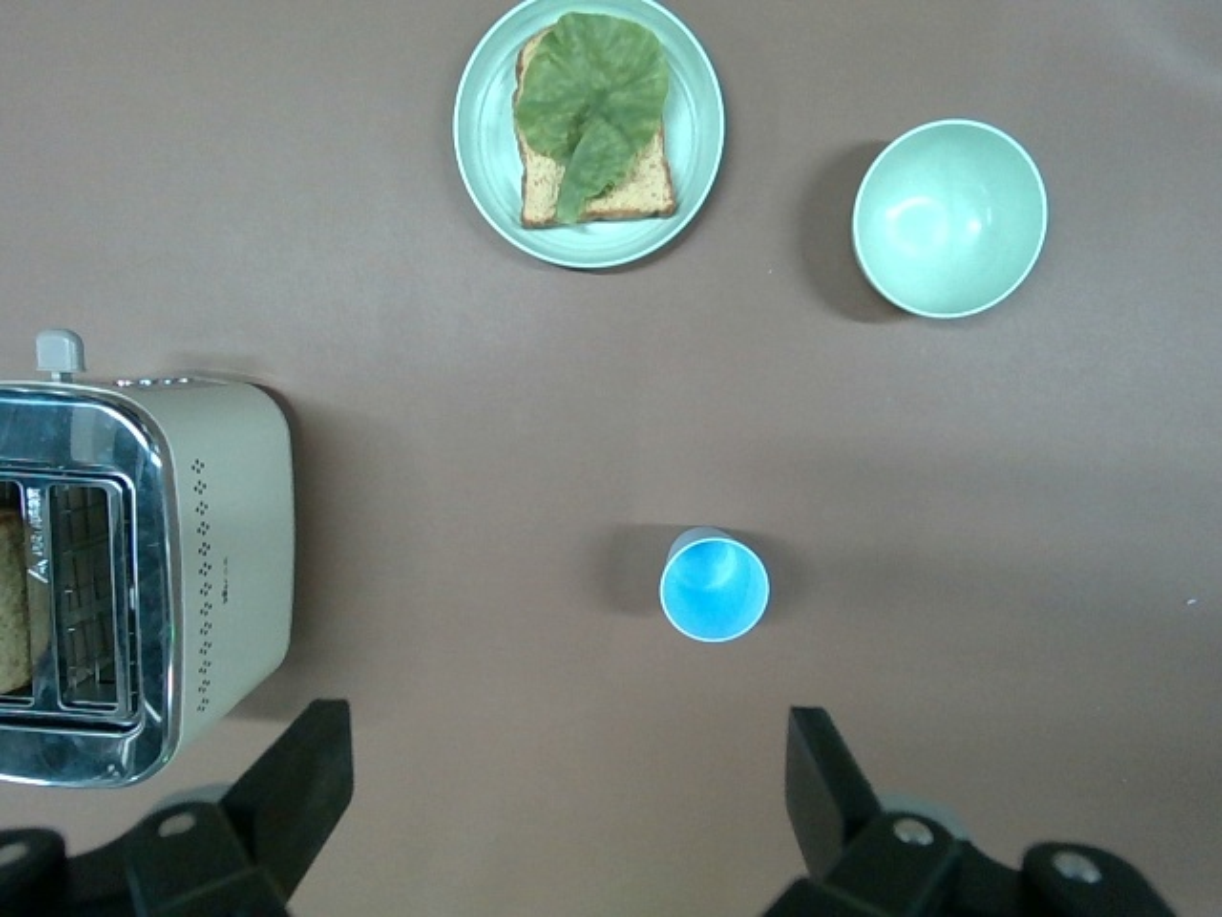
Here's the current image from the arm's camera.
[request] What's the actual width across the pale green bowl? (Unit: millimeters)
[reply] 132 mm
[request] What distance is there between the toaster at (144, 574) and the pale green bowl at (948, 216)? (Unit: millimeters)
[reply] 601 mm
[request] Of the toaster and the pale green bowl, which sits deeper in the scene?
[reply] The pale green bowl
